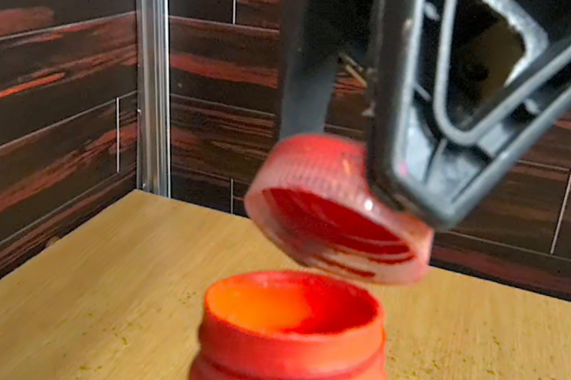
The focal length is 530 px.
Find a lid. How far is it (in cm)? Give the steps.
Pixel: (314, 206)
Opposite edges: (254, 179), (433, 234)
Apparent size = sqrt((433 - 254)^2 + (234 - 179)^2) = 187 px
True size: about 3.2 cm
Depth = focal length * true size / apparent size = 530 * 3.2 / 187 = 9.1 cm
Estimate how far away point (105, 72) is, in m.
0.717
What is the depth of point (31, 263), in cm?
63.5
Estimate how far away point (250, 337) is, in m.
0.071
